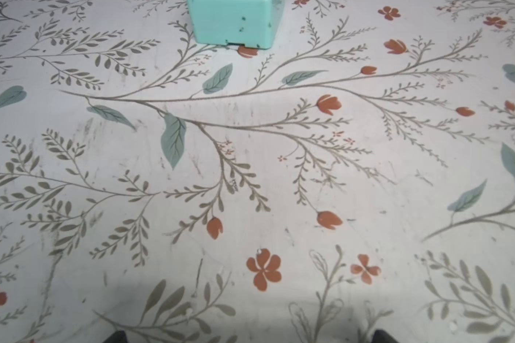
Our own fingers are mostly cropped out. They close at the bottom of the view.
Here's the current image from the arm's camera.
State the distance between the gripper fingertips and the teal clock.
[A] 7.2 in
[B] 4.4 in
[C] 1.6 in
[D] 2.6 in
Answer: [A]
